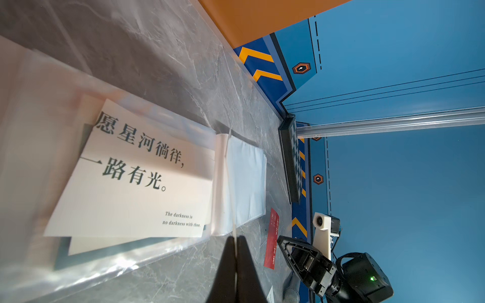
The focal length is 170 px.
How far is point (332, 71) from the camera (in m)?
0.451
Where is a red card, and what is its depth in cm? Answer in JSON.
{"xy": [271, 245], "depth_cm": 49.0}
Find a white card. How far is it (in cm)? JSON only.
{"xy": [113, 202], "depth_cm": 13.2}
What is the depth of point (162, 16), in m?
0.201
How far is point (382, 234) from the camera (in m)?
0.641
